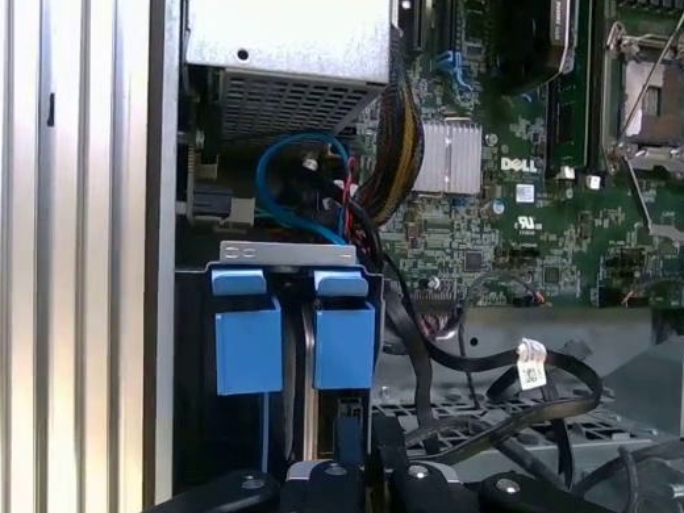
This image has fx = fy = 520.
Q: Which object, the blue-framed disk at 343,345 or the point at 30,16, has more distance to the camera? Tell me briefly.
A: That's the point at 30,16.
Q: How long would a straight line from the point at 80,395 to the blue-framed disk at 343,345 be? Report lengths in centimetres. Tell me briefly.
A: About 20.3 cm apart.
Q: What is the depth value of the point at 492,232? Report lengths in centimetres. Tell me briefly.
A: About 33.4 cm.
Q: how far away is the point at 216,124 from the camera in this shot
Report lengths in centimetres. Tell me briefly.
A: Roughly 18.9 cm from the viewpoint.
Q: I'd like the distance from the camera to the point at 404,483. Report lengths in centimetres. Tell me briefly.
A: Roughly 11.0 cm from the viewpoint.
Q: which is nearer, the point at 80,395 or the point at 513,468
Tell me briefly.
A: The point at 513,468, it seems.
Q: What's the z-distance of the point at 500,415 from the camera? Report lengths in centimetres. Tell me briefly.
A: Depth: 30.3 cm.
